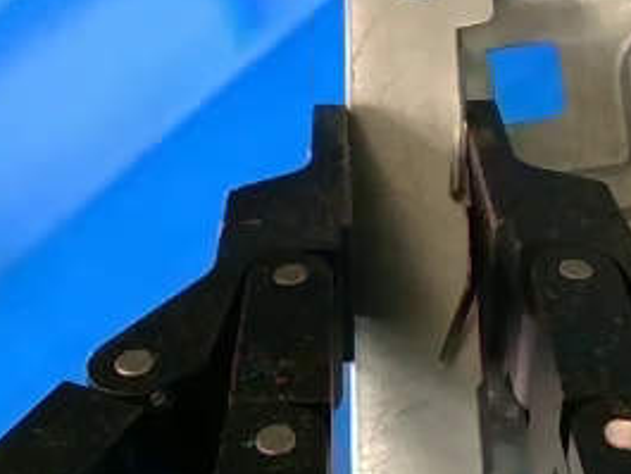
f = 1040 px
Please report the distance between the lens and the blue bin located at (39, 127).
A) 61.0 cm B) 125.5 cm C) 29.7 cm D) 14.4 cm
C
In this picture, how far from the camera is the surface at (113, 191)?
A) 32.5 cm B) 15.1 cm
A
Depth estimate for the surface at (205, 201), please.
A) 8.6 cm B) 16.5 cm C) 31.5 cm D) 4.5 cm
C
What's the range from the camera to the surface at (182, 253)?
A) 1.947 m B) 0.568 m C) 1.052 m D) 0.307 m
D
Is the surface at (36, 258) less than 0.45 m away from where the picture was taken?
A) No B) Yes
B
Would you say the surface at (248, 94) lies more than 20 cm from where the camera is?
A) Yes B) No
A
